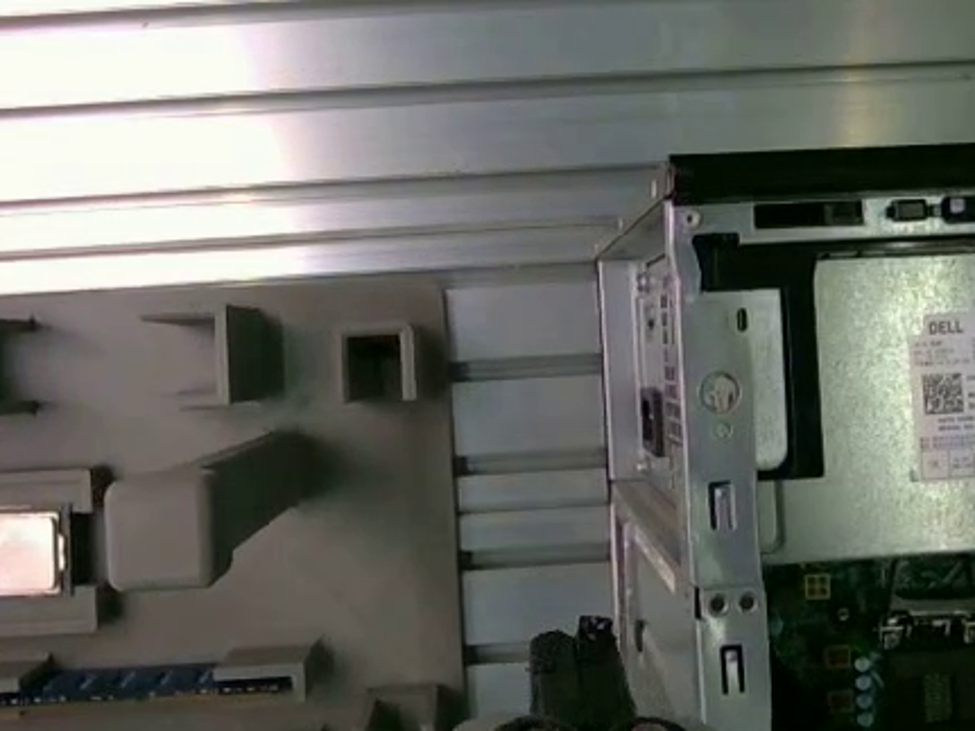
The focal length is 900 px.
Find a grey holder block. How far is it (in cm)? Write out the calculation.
Location: (177, 523)
Opposite edges: (190, 465), (223, 574)
Span in pixels = sqrt((223 - 190)^2 + (574 - 465)^2) = 114 px
Real span ≈ 3.1 cm
Depth = focal length * real span / span in pixels = 900 * 3.1 / 114 = 24.5 cm
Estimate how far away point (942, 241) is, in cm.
22.5
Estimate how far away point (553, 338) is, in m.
0.385
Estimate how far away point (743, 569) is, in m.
0.210
